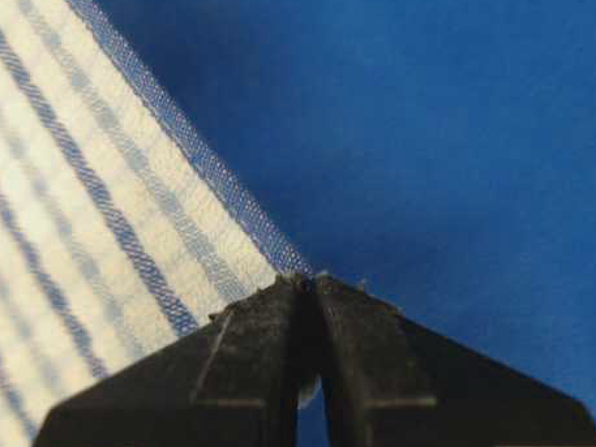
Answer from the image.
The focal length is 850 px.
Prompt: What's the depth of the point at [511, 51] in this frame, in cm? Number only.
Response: 27.1

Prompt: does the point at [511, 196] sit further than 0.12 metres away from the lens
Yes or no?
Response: Yes.

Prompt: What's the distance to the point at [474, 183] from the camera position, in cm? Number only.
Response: 25.7

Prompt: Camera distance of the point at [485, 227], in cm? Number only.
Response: 25.2

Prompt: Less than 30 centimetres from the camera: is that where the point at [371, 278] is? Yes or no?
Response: Yes.

